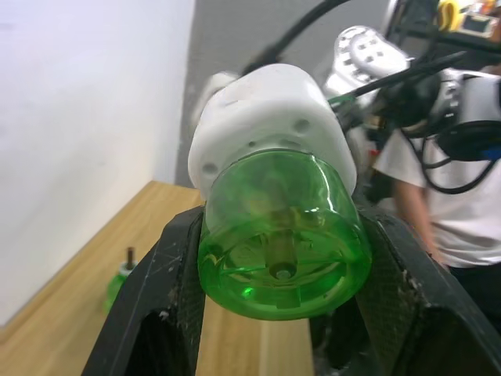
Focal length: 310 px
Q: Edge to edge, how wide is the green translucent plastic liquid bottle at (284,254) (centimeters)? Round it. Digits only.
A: 4
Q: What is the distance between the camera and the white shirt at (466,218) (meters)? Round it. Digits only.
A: 0.80
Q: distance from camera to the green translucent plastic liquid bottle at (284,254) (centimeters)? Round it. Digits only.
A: 7
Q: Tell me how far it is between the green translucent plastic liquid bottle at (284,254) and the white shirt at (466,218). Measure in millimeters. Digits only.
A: 930
